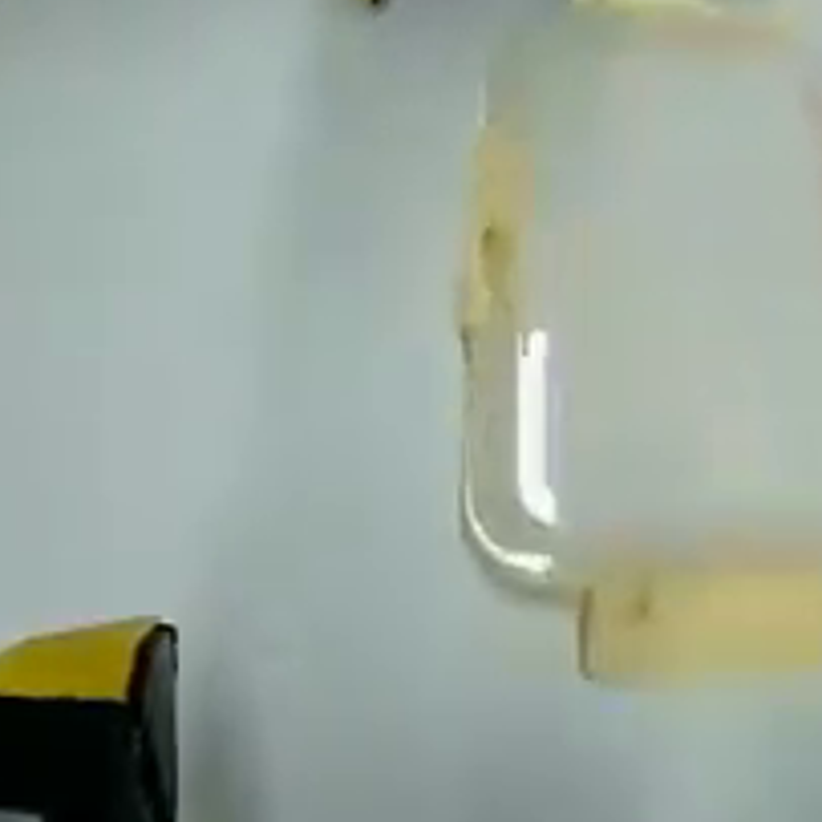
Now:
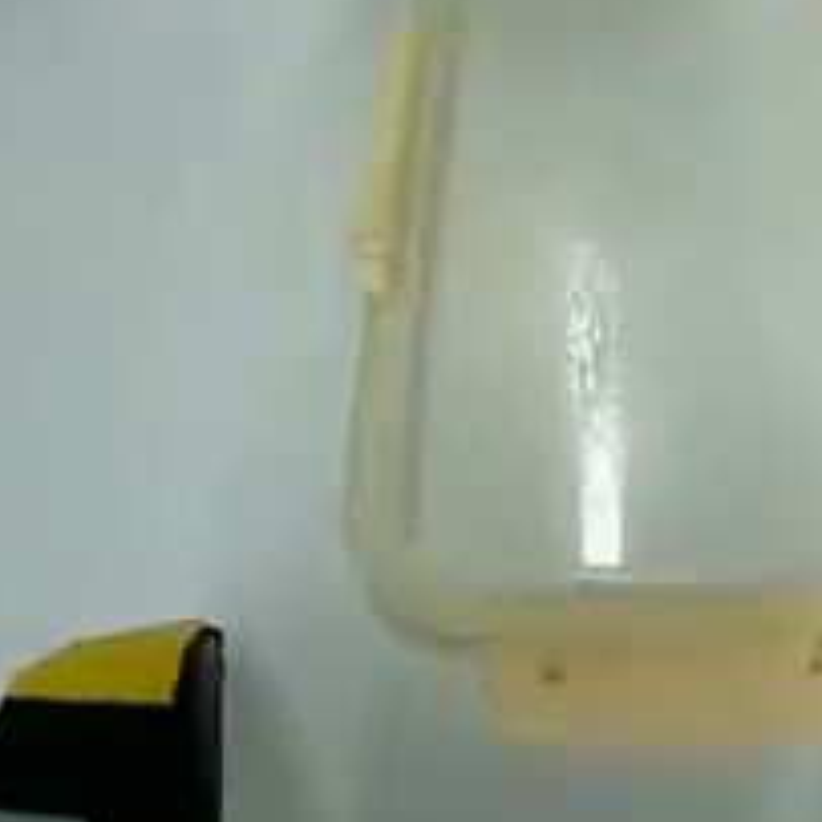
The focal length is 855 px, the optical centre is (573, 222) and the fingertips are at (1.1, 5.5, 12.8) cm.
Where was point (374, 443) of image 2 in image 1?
[483, 435]
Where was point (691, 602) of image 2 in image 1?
[744, 550]
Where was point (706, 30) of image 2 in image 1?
[707, 134]
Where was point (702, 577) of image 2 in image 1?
[759, 524]
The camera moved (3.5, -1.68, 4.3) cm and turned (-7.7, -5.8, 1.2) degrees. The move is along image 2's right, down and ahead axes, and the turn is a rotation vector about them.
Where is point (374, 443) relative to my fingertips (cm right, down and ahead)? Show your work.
Same point in image 1: (483, 435)
Lens distortion: small
Without the rotation = (483, 435) rotated by (7.7, 5.8, -1.2) degrees = (574, 316)
Parallax in x = 574 − 374 = 200 px
Pixels from centre = 574 − 573 = 1 px
Depth = (focal length × move right − pixels from centre × move ahead) ÷ parallax = (855 × 3.5 − 1 × 4.3) ÷ 200 = (2992.5 − 4.3) ÷ 200 = 2988.2 ÷ 200 = 14.9 cm
Right of the camera ≈ -3.6 cm
Down from the camera ≈ 4.0 cm
From the fingertips = (right, down, depth) − fingertips = (-3.6, 4.0, 14.9) − (1.1, 5.5, 12.8) = (-4.7, -1.5, 2.1) cm
Between the fingers? no
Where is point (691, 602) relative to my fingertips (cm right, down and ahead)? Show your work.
Same point in image 1: (744, 550)
Lens distortion: large, but it mostly cancels out here
Without the rotation = (744, 550) rotated by (7.7, 5.8, -1.2) degrees = (833, 426)
Parallax in y = 426 − 602 = -176 px
Pixels from centre = 426 − 222 = 204 px
Depth = (focal length × move down − pixels from centre × move ahead) ÷ parallax = (855 × (-1.68) − 204 × 4.3) ÷ (-176) = (-1436.4 − 877.2) ÷ (-176) = -2313.6 ÷ (-176) = 13.1 cm
Right of the camera ≈ 2.0 cm
Down from the camera ≈ 6.3 cm
From the fingertips = (right, down, depth) − fingertips = (2.0, 6.3, 13.1) − (1.1, 5.5, 12.8) = (0.9, 0.8, 0.3) cm
Between the fingers? yes
